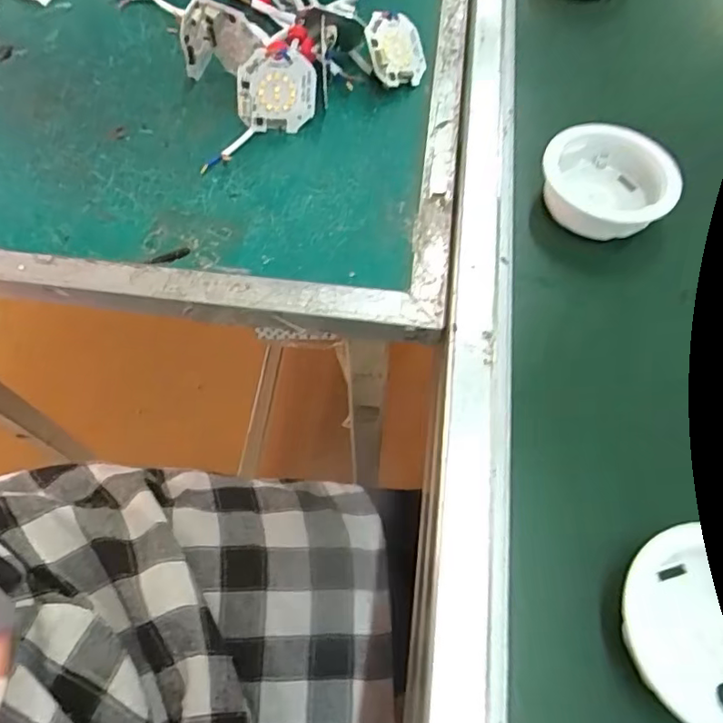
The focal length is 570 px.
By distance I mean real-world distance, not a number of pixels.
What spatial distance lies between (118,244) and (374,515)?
9.86 inches

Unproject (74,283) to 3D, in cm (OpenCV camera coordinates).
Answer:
(-16.1, -4.4, 31.7)

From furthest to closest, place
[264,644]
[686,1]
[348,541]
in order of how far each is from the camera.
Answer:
[686,1] > [348,541] > [264,644]

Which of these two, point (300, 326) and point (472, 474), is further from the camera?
point (300, 326)

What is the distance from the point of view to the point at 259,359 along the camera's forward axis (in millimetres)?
1114

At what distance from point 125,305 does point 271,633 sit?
218 mm

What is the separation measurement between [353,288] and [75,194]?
0.187m

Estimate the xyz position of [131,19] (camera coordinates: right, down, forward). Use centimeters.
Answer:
(-18.0, -26.8, 44.3)

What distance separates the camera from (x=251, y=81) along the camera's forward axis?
13.78 inches

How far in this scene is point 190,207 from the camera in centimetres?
34.7

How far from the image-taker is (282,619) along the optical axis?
356 mm

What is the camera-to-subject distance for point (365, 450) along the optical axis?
511 millimetres

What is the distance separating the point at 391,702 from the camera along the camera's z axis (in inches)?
14.20

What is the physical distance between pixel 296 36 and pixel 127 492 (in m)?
0.322

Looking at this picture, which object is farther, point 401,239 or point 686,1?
point 686,1

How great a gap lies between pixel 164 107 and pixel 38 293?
15.6cm

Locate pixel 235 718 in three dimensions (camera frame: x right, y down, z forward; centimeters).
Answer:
(-6.7, 18.9, 29.9)

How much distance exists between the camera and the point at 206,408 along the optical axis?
113.4 centimetres

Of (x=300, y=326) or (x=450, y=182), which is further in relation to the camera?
(x=450, y=182)

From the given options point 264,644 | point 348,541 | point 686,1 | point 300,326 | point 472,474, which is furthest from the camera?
point 686,1

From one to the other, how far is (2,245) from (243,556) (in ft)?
0.777

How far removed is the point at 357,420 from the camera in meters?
0.505

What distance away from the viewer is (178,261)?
32.6 centimetres
